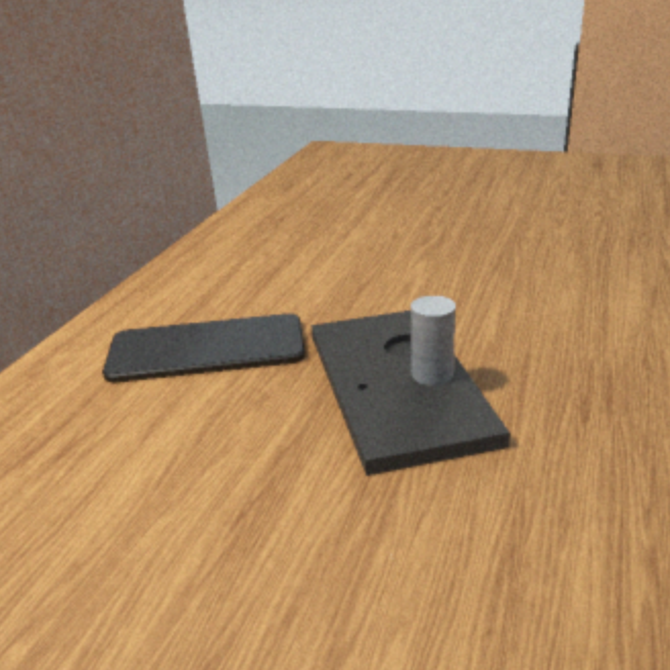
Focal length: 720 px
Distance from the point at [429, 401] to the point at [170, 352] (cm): 22.1
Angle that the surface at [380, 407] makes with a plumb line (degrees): 90
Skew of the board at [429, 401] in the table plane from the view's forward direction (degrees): 10
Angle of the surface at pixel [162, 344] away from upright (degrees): 90
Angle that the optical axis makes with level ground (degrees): 29
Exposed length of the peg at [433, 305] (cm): 5.6
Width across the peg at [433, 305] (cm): 3.1
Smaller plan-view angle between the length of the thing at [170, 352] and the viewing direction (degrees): 86
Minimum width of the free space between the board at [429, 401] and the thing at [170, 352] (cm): 0.8
